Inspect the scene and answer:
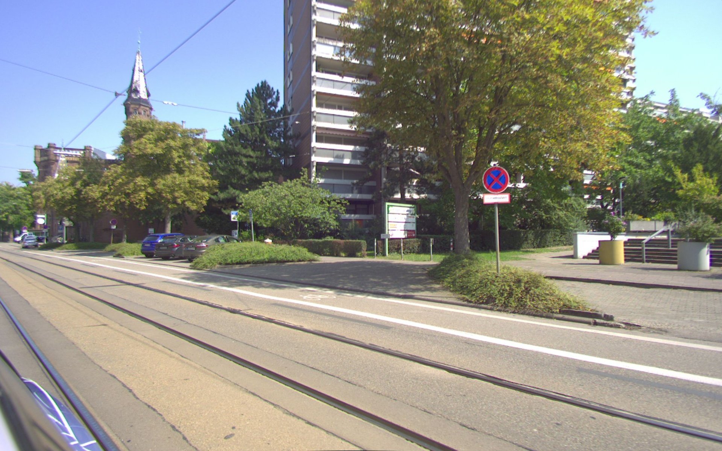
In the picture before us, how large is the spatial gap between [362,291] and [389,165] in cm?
1602

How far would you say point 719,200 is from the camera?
20772mm

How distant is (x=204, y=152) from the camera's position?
3067 centimetres

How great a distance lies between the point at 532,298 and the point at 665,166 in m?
27.0

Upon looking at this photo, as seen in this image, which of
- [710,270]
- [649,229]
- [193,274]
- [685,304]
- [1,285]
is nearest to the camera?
[685,304]

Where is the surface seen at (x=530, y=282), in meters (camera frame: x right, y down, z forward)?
(3.62, 1.17, 7.77)

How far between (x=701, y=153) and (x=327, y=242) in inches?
1030

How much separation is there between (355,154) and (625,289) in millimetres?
23157

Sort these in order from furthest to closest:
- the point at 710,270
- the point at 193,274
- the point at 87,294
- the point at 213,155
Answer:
the point at 213,155
the point at 193,274
the point at 710,270
the point at 87,294

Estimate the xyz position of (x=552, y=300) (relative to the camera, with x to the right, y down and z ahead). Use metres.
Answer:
(3.93, 1.49, 7.47)

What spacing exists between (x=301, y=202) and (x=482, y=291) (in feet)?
59.5

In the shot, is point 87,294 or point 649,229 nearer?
point 87,294

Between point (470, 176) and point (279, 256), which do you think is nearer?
point (470, 176)

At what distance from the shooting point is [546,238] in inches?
985

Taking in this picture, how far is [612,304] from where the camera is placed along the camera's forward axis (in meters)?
8.24

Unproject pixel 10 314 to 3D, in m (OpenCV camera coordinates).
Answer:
(-7.54, 1.92, 8.21)

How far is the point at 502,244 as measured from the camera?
23582 mm

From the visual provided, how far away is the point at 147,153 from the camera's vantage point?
26.9 metres

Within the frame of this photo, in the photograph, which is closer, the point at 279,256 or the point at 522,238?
the point at 279,256

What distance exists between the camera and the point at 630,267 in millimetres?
15282

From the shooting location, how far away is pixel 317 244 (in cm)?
2365

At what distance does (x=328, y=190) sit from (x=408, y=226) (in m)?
7.30

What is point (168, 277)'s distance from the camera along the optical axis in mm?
16309
